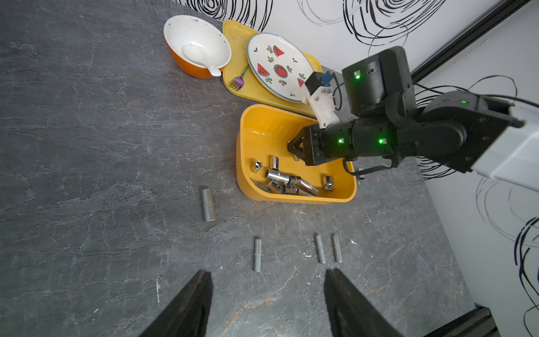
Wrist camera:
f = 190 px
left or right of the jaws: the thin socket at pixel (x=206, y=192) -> left
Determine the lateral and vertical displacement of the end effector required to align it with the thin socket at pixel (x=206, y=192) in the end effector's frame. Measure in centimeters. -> left: 9.5cm; down: 7.4cm
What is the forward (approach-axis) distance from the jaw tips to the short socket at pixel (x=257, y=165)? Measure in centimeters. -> 25.6cm
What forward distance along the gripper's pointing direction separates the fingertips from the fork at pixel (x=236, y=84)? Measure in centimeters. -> 38.5cm
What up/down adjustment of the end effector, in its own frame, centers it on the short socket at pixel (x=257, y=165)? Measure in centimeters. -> down: 6.3cm
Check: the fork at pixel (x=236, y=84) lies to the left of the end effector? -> yes
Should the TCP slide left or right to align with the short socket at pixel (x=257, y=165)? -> left
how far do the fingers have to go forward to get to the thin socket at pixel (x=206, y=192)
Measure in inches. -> 7.4in
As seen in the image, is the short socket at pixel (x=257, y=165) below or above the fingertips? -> above
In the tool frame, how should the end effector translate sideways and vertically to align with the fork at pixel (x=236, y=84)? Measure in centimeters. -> left: 6.7cm; up: 5.9cm
